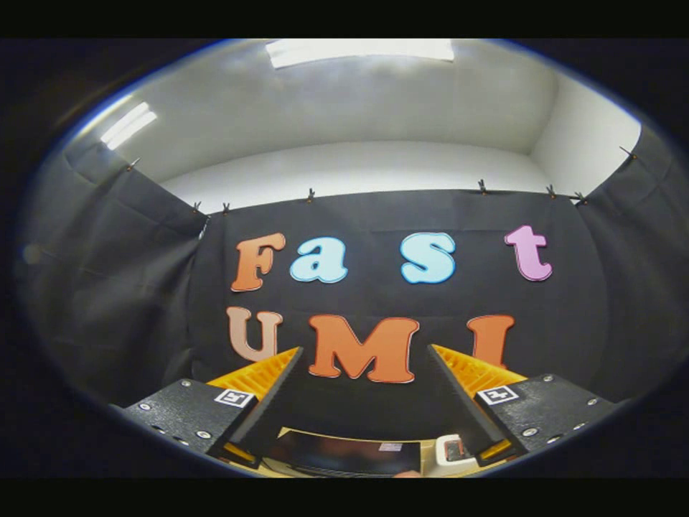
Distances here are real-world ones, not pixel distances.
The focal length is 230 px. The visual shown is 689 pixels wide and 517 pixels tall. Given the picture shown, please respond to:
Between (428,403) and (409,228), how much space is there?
756 millimetres

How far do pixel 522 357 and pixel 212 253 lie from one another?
156.4 centimetres

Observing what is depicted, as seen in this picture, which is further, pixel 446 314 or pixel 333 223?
pixel 333 223

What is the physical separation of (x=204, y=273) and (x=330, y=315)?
811 mm

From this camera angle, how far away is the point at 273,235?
1.10 metres

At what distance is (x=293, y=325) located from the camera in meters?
0.85

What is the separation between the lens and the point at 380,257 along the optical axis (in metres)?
0.89

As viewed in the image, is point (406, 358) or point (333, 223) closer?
point (406, 358)

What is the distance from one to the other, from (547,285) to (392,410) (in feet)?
2.58

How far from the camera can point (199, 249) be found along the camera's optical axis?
124.6 cm

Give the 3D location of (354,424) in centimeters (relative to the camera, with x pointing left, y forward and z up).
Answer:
(-1.8, 61.4, -64.7)

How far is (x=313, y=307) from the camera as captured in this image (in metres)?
0.87

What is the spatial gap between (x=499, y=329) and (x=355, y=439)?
2.231ft

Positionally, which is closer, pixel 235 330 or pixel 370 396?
pixel 370 396

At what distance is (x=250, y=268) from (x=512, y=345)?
113.9 cm

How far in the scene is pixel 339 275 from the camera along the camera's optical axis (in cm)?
89.6

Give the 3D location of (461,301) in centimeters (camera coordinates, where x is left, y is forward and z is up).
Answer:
(-40.0, 72.8, -17.1)

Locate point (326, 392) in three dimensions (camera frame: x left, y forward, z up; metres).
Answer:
(0.077, 0.699, -0.534)

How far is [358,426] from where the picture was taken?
60.8 cm

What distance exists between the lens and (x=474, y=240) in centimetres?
82.1

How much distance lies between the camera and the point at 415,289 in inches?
31.14
